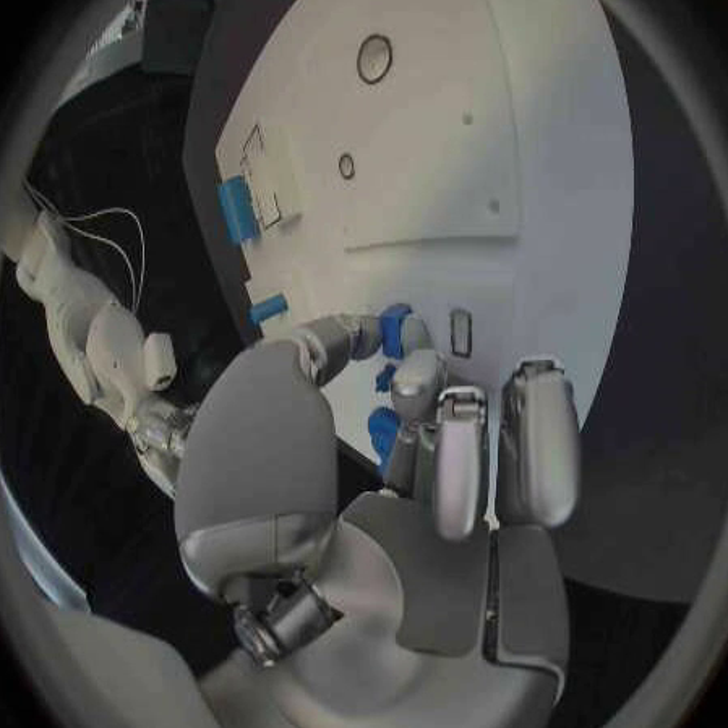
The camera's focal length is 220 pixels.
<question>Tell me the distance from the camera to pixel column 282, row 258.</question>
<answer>191 mm</answer>
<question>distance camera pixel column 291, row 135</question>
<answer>114 mm</answer>
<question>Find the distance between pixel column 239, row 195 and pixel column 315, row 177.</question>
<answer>107 mm</answer>
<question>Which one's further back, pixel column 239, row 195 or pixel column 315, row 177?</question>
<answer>Pixel column 239, row 195</answer>
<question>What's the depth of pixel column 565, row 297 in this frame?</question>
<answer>67 mm</answer>
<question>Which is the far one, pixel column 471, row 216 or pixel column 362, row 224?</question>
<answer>Pixel column 362, row 224</answer>
